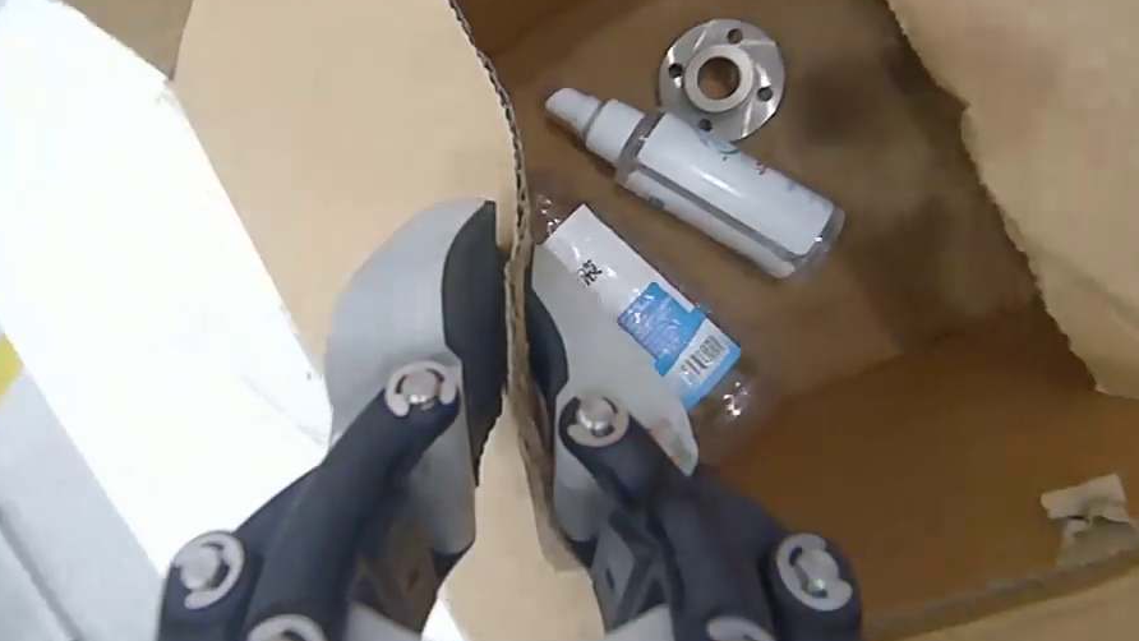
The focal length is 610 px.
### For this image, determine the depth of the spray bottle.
266 mm

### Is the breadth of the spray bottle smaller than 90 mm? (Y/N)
Y

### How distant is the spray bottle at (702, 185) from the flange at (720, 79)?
48 mm

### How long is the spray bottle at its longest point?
139 mm

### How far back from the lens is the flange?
269 mm

